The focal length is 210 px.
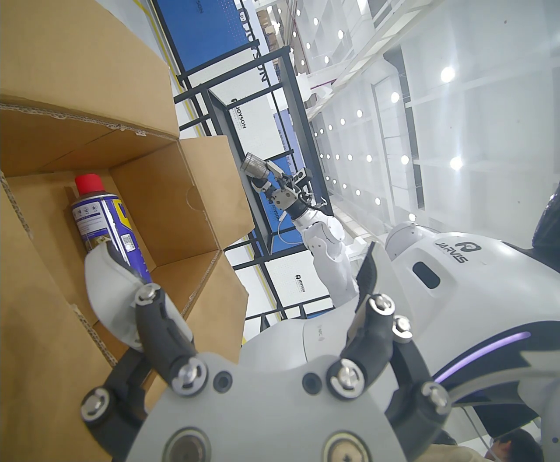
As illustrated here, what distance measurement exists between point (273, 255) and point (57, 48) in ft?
2.995

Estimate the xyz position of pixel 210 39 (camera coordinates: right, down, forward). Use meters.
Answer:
(-0.711, -2.413, 2.452)

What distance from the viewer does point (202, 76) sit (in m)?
2.621

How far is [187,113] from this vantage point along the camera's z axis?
2645mm

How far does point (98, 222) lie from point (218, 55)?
3190 millimetres

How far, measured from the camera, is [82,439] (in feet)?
0.311

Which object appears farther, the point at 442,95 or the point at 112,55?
the point at 442,95

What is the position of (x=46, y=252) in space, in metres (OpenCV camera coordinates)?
(-0.280, 0.022, 0.247)

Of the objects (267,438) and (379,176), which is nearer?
(267,438)

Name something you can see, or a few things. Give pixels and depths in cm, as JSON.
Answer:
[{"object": "spray can", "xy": [103, 218], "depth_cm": 28.7}]

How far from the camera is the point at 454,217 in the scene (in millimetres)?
4542

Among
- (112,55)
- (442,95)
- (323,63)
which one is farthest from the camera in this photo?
(323,63)

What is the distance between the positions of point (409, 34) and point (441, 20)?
664 mm

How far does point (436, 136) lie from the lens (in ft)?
14.113

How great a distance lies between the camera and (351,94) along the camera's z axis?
558.4cm

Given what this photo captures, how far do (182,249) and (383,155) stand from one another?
20.910 ft

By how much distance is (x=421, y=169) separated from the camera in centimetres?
484.3

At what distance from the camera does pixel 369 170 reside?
6.003 meters
